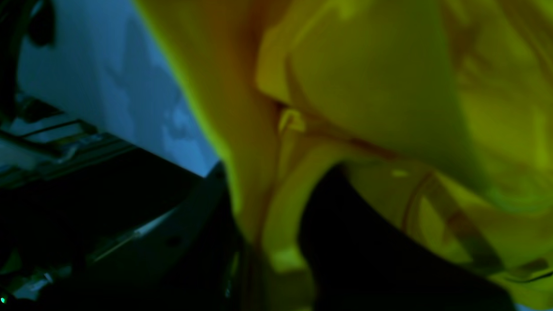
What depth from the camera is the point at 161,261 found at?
0.163 feet

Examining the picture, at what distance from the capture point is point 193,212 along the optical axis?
0.216ft

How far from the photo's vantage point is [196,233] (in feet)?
0.19

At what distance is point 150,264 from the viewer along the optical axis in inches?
1.93

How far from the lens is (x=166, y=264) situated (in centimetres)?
4.9

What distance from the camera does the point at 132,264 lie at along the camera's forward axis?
4.9 cm

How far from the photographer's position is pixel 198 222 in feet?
0.20

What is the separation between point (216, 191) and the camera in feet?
0.24

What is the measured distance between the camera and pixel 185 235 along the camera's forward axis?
0.06 m
